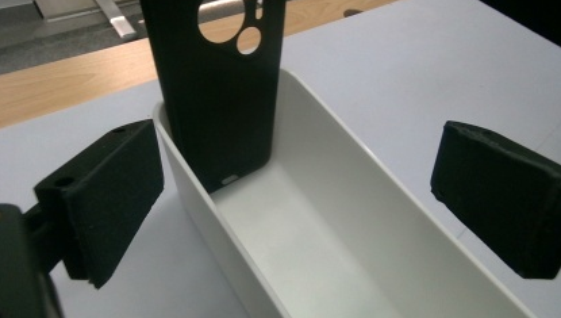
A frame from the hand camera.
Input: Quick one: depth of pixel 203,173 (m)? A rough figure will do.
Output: 0.22m
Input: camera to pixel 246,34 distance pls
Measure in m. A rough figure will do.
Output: 0.41m
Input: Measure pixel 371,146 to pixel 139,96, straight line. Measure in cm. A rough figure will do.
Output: 24cm
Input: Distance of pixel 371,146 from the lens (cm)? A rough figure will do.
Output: 30cm
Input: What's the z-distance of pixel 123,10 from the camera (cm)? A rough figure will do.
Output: 143cm
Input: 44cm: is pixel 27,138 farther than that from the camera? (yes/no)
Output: No
